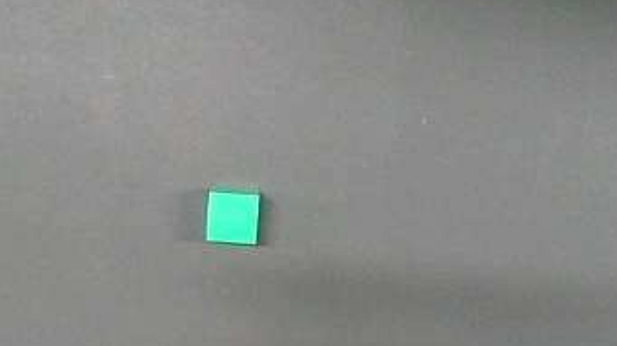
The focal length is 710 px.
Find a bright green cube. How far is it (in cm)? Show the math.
Position in the image: (233, 208)
Edge pixels: (231, 242), (235, 189)
Size in pixels = sqrt((235 - 231)^2 + (242 - 189)^2) = 53 px
Real size ≈ 3.7 cm
Depth = focal length * real size / size in pixels = 710 * 3.7 / 53 = 49.6 cm
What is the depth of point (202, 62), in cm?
51.1
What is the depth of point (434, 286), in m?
0.541
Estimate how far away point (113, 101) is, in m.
0.514
